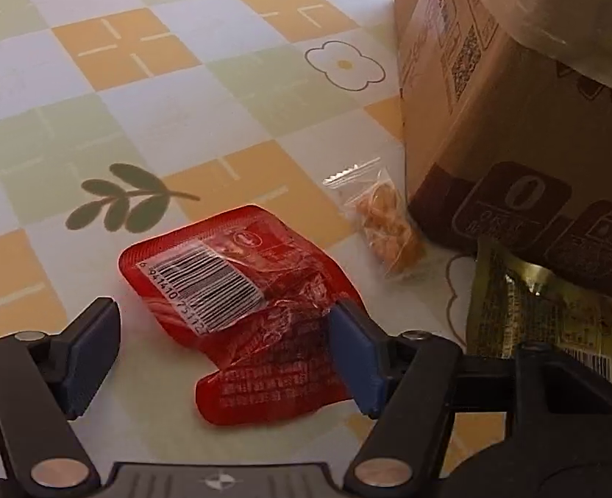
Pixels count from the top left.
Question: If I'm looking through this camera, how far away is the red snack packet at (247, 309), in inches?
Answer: 6.2 inches

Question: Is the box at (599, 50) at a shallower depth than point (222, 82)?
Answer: yes

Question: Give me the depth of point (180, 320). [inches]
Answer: 6.0 inches

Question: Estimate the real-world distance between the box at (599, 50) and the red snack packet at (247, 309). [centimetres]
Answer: 12.8 centimetres

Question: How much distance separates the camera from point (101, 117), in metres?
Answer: 0.208 metres

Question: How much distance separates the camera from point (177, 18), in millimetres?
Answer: 260 millimetres

